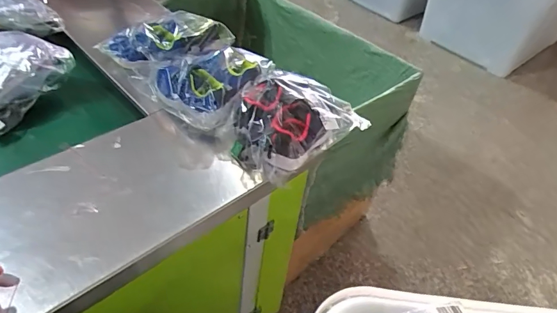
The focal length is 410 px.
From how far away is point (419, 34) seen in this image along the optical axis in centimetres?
257.1

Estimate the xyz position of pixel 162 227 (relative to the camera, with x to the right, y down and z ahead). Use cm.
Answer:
(-15.6, 9.6, 55.1)

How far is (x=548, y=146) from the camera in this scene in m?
1.903

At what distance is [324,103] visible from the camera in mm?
683

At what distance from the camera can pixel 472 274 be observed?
4.651ft

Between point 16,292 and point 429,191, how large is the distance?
1.464 metres

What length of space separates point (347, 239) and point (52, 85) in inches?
40.97

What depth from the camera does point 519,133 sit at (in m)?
1.959

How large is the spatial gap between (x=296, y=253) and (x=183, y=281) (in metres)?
0.549

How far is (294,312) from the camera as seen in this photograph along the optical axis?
122.2 cm

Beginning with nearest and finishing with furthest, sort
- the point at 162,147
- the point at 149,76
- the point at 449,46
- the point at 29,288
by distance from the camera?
the point at 29,288 → the point at 162,147 → the point at 149,76 → the point at 449,46

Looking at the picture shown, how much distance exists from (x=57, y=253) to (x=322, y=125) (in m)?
0.415

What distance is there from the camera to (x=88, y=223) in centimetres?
54.8

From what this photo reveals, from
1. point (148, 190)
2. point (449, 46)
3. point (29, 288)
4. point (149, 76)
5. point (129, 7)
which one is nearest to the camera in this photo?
point (29, 288)

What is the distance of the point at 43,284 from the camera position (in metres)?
0.480

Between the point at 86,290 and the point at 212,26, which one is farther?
the point at 212,26

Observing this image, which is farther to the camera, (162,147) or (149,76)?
(149,76)

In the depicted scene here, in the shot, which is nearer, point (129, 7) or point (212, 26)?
point (212, 26)

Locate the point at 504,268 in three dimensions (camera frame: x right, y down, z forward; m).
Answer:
(0.793, 0.394, 1.433)

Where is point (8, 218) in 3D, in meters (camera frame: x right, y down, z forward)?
(-0.357, 0.082, 0.542)

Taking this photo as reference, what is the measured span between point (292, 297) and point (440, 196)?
2.483 feet

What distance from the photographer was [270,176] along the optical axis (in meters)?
0.632

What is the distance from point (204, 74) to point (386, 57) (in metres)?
0.655
